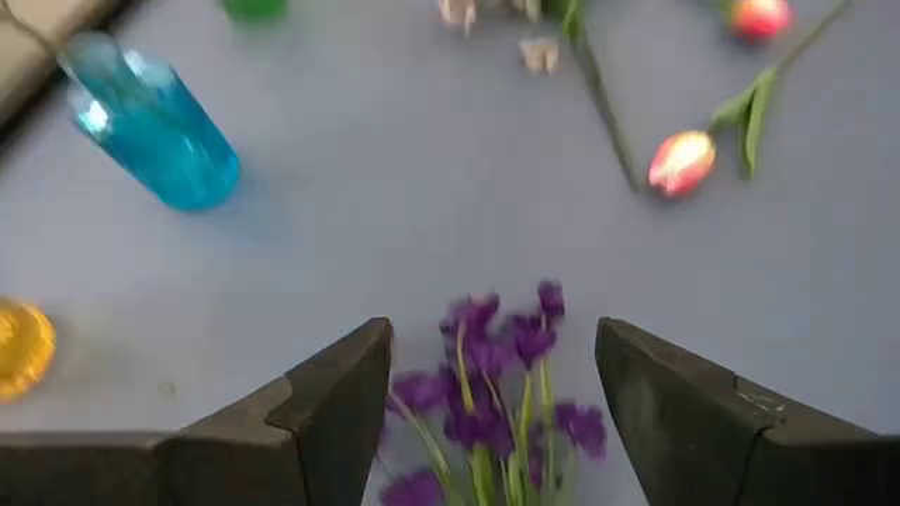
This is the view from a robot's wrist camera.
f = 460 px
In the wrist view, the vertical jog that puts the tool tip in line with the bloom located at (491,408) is 10.4 cm down.
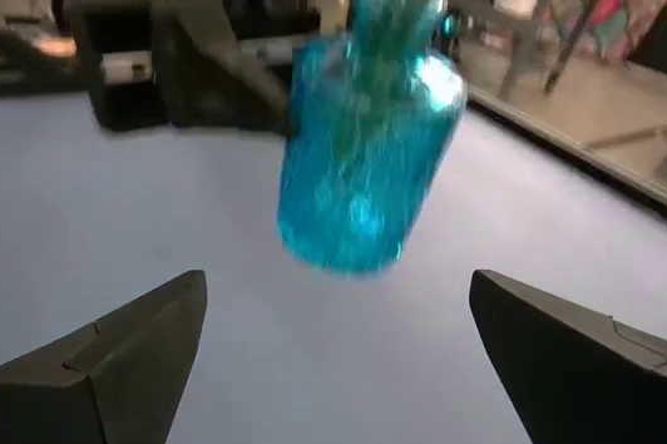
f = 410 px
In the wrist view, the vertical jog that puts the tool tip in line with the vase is 2.9 cm up.
